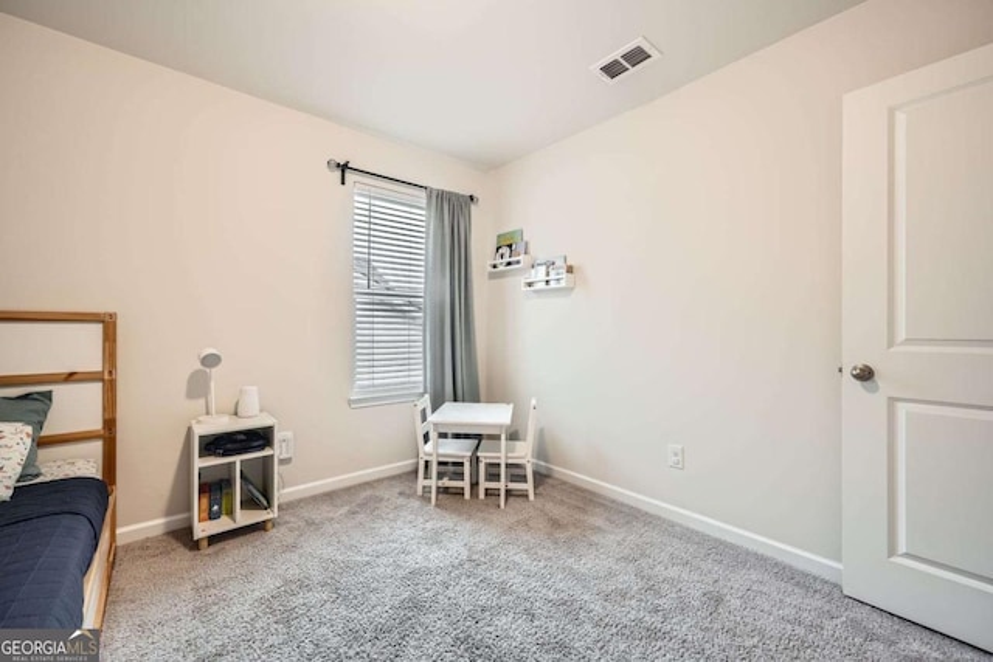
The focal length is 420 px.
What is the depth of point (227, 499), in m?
2.21
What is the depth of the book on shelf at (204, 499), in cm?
210.7
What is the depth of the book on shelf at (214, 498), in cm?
213.7
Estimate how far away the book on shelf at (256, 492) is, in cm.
228.8
